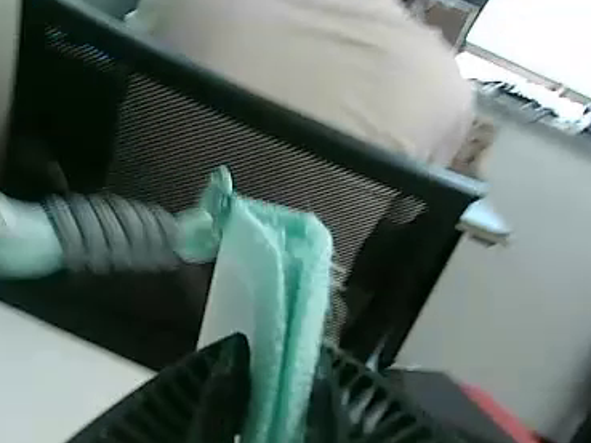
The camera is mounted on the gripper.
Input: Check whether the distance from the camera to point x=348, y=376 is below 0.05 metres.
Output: no
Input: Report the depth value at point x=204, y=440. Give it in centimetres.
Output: 10.8 centimetres, roughly.
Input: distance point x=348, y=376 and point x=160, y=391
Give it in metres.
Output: That's roughly 0.031 metres.
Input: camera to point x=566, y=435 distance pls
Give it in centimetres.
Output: The depth is 230.3 centimetres.
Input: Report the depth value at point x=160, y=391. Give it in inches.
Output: Looks like 4.4 inches.
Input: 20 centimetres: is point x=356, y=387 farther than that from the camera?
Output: no
